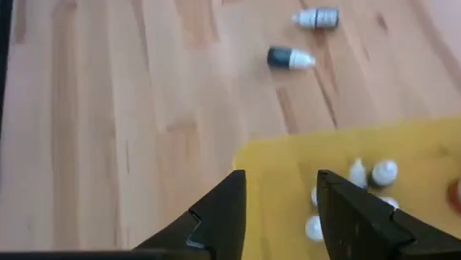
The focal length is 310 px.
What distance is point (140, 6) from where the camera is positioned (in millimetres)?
405

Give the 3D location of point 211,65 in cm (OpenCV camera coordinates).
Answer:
(-2.0, -7.1, 34.7)

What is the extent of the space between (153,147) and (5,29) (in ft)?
0.976

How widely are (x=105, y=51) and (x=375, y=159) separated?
0.330m

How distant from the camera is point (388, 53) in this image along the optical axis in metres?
0.302

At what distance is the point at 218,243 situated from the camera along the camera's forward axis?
0.202ft

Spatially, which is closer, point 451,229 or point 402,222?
point 402,222

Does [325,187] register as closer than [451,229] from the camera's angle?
Yes

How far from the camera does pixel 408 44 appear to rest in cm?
30.1

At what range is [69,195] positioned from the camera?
1.083ft

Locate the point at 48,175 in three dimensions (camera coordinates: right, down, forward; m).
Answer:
(-0.192, 0.048, 0.345)

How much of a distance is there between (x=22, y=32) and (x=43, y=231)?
27.4cm

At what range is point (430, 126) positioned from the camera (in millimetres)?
267

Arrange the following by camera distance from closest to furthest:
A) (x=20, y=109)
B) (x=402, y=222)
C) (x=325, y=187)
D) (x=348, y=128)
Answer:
(x=402, y=222), (x=325, y=187), (x=348, y=128), (x=20, y=109)

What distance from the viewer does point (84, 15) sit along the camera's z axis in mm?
422

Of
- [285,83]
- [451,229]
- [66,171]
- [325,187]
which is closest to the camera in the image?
[325,187]

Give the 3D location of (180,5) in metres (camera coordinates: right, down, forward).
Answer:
(-0.060, -0.152, 0.390)

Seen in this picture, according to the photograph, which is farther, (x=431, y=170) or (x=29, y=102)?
(x=29, y=102)

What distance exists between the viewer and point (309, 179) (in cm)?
27.8

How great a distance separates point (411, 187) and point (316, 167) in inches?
3.24

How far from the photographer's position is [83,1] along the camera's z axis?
433 mm

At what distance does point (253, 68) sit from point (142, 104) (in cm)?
12.7

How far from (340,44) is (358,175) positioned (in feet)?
0.479
